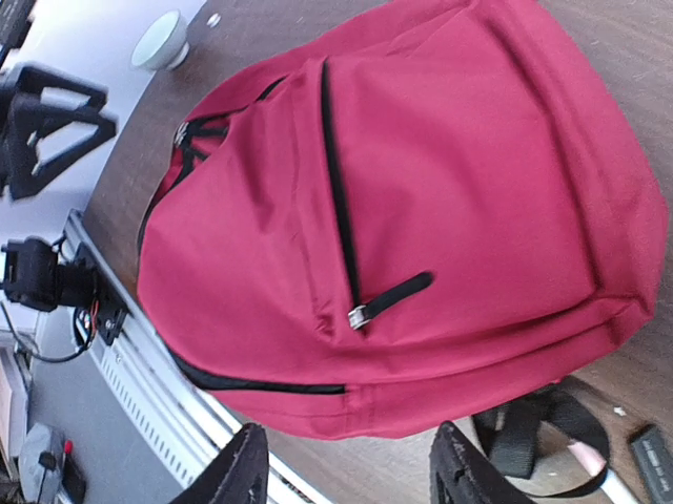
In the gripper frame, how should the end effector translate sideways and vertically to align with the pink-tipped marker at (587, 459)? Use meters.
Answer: 0.166 to the right and 0.114 down
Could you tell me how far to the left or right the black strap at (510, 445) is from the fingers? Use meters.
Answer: 0.095 to the right
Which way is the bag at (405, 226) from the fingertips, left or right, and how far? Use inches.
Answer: 1.5 to the right
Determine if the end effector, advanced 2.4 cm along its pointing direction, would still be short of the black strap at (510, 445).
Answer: yes
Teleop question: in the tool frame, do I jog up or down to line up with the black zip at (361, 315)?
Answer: down
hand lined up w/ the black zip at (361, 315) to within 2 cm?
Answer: no
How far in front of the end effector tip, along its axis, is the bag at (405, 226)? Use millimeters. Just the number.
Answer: 146
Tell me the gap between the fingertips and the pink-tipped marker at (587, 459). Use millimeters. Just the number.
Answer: 206
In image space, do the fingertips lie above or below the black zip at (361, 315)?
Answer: below
